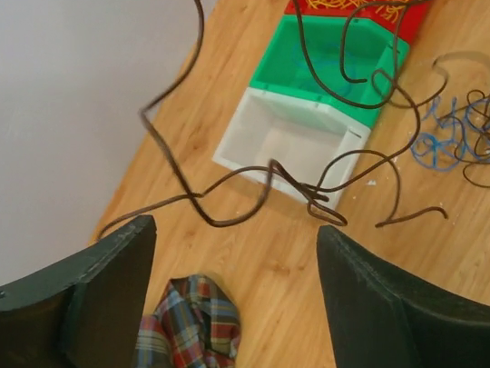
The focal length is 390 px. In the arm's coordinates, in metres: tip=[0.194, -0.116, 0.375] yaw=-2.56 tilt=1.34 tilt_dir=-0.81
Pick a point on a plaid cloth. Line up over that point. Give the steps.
Plaid cloth: at (188, 343)
Where the gripper would land: (435, 308)
Error right in the image ≈ -0.295 m
Error up in the image ≈ -0.038 m
Image right, in the arm's axes = (cos(yaw), sin(yaw)) = (cos(-2.56), sin(-2.56)) = (-0.836, -0.549)
Image up, in the arm's axes = (-sin(yaw), cos(yaw)) = (0.549, -0.836)
Move = error right × image right + error up × image up = -0.295 × (-0.836, -0.549) + (-0.038) × (0.549, -0.836) = (0.226, 0.194) m
Target = tip + move = (0.194, -0.116) + (0.226, 0.194) = (0.420, 0.078) m
Distance to move = √(0.226² + 0.194²) = 0.298 m
Lined up to begin with (within 0.02 m)? 0.298 ≥ 0.02, so no
